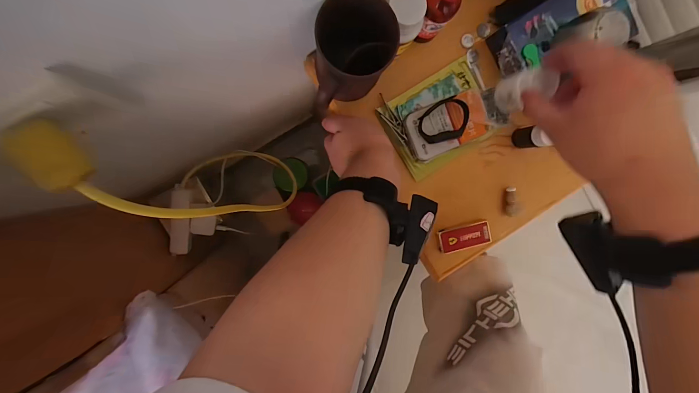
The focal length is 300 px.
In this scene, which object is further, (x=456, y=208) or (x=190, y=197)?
(x=190, y=197)

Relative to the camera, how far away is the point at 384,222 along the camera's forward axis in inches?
11.86

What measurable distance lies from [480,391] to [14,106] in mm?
576

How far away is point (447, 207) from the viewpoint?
1.411 feet

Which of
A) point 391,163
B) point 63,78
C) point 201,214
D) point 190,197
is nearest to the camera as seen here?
point 63,78

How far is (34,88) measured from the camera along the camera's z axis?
0.176 meters

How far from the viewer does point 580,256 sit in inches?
11.01

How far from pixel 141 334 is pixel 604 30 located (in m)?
0.669

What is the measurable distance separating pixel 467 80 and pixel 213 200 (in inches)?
18.82

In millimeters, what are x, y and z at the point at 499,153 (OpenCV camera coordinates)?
(217, -61, 437)

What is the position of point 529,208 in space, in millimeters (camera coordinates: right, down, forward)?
(267, 18, 449)

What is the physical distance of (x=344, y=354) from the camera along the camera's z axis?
21.0cm

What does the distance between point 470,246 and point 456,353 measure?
0.745 ft

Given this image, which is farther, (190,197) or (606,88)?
(190,197)

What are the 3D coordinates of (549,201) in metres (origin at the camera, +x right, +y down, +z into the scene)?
(0.293, 0.007, 0.445)

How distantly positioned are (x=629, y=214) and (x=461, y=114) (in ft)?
0.742

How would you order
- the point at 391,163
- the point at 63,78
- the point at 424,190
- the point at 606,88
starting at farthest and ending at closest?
the point at 424,190 > the point at 391,163 > the point at 606,88 > the point at 63,78

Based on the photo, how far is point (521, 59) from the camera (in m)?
0.383

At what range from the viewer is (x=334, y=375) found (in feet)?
0.651

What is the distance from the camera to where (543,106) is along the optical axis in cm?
27.0

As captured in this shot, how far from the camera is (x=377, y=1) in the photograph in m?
0.295

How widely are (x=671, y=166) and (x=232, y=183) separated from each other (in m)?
0.766

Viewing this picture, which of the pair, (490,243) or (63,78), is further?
(490,243)
